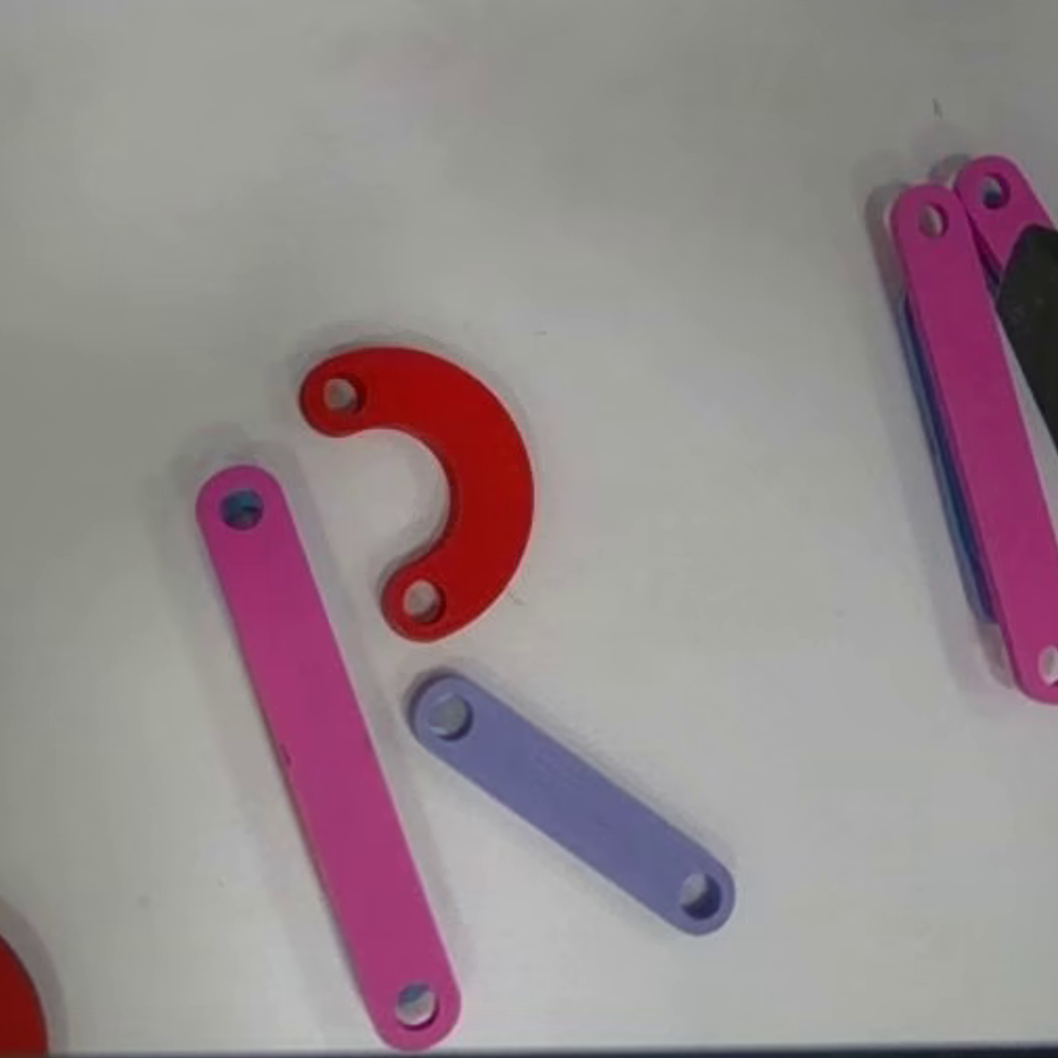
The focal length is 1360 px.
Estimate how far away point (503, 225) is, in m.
0.329
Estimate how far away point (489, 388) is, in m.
0.316
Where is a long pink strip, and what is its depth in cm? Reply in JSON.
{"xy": [950, 298], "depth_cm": 33.4}
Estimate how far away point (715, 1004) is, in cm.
30.9
